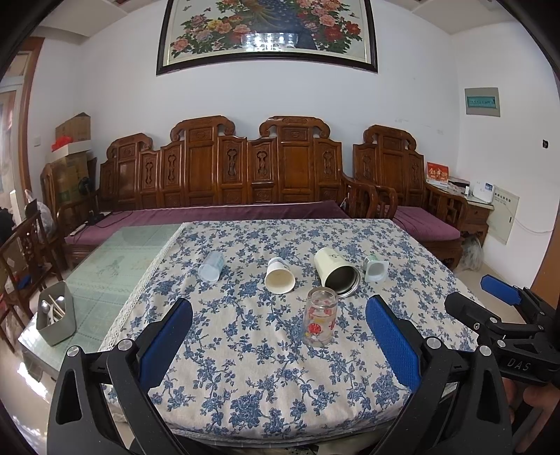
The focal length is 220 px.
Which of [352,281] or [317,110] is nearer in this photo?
[352,281]

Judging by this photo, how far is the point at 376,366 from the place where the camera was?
31.4 centimetres

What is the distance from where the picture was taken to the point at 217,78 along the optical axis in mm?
1275

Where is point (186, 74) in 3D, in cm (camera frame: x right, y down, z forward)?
(-74.0, -130.5, 122.5)

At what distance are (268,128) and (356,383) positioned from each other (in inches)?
62.15

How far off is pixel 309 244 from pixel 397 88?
1694 millimetres

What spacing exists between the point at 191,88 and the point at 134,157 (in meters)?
0.742

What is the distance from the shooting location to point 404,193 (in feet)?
5.111

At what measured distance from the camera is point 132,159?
142.6 cm

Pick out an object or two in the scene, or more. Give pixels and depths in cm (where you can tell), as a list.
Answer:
- carved wooden sofa (245, 174): 151.7 cm
- clear glass cup (320, 317)
- small white cup (375, 269): 53.8 cm
- pale blue cup (210, 266): 52.6 cm
- blue-flowered tablecloth (245, 350): 35.9 cm
- bare glass tabletop (116, 259)

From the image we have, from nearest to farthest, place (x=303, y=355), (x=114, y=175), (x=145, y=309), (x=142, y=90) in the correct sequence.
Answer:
(x=303, y=355) < (x=145, y=309) < (x=142, y=90) < (x=114, y=175)

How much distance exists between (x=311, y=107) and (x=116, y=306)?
5.498 ft

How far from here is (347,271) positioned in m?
0.512

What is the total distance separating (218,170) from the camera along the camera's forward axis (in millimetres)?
1499

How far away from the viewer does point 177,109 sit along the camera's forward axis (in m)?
1.348

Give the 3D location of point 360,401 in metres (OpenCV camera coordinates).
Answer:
(0.130, 0.264, 0.254)

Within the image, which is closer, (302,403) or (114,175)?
(302,403)

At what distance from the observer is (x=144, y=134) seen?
1.375m
